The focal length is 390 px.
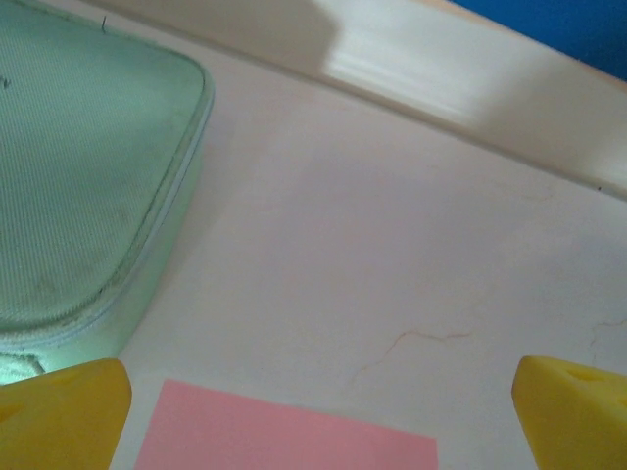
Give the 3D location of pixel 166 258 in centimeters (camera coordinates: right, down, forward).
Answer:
(-10.6, 1.8, 27.5)

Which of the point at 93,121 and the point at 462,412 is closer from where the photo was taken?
the point at 93,121

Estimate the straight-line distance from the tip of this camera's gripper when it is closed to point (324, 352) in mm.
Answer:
198

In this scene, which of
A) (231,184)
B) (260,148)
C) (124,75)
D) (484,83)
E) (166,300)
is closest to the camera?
(124,75)

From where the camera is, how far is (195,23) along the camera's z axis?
454 millimetres

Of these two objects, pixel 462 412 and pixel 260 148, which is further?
pixel 260 148

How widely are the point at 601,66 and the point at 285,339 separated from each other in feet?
1.622

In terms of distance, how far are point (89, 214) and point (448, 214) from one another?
347 mm

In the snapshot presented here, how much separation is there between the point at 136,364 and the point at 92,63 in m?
0.190

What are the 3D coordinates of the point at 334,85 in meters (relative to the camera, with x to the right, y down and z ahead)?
(0.027, -0.193, 0.499)

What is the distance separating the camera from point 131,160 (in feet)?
0.685

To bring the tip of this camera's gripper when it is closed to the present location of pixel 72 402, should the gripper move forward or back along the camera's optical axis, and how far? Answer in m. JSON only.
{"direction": "back", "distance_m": 0.019}

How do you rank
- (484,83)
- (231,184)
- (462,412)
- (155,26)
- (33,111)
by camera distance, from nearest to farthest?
(33,111), (462,412), (231,184), (155,26), (484,83)

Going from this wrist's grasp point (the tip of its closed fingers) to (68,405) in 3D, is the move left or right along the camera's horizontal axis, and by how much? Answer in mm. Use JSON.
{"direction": "left", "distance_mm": 49}

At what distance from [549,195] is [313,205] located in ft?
1.154

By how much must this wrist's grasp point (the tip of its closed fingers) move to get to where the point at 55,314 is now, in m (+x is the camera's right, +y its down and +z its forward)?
(-0.107, -0.002, 0.063)

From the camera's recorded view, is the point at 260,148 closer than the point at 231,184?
No

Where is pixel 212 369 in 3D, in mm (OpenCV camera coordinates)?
(-67, 89, 252)

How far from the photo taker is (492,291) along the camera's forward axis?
378mm

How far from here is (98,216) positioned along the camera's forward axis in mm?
186

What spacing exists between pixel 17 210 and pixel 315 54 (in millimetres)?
392

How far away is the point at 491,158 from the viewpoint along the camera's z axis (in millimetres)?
515

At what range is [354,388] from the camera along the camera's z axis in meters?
0.277

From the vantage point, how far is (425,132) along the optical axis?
495 millimetres

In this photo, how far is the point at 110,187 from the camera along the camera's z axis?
0.643 ft

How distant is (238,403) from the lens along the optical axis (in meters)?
0.246

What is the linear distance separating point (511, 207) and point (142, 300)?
42.3 centimetres
